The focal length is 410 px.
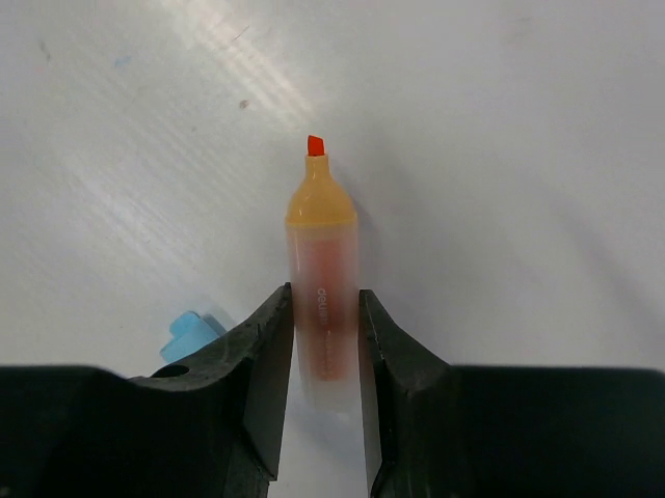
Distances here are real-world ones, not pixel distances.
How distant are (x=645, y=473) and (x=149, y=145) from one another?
0.581 feet

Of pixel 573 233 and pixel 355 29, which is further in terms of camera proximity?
pixel 573 233

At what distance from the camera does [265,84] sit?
6.34 inches

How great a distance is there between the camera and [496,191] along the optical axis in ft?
0.581

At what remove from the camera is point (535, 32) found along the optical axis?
0.532 ft

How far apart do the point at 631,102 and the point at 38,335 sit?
0.278 meters

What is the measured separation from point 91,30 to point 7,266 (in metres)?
0.104

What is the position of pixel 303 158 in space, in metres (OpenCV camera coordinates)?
(-0.016, -0.036, 0.169)

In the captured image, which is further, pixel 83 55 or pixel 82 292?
pixel 82 292

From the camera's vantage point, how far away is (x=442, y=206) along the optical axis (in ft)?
0.582

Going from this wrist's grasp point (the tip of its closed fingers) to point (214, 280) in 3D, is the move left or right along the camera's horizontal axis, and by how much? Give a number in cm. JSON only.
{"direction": "left", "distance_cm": 5.0}

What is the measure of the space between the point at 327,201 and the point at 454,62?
85 millimetres

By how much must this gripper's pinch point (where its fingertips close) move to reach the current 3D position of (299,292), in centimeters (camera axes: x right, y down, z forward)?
(-0.9, -0.3, -0.8)

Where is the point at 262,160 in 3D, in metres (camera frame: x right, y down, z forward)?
(-0.033, -0.035, 0.168)

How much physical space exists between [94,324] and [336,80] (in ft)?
0.491

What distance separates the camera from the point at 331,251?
13.4cm

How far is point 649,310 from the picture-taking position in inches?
7.72

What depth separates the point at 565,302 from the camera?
0.192 metres

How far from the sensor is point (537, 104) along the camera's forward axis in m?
0.169

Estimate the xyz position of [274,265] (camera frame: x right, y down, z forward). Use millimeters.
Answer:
(-29, 8, 179)

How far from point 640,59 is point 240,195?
0.175 m

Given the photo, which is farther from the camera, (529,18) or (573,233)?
(573,233)

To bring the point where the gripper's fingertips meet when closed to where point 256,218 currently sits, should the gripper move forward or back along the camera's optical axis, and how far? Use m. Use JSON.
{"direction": "forward", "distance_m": 0.024}

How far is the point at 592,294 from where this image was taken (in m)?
0.192

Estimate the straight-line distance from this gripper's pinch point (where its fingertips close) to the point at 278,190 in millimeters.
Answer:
52
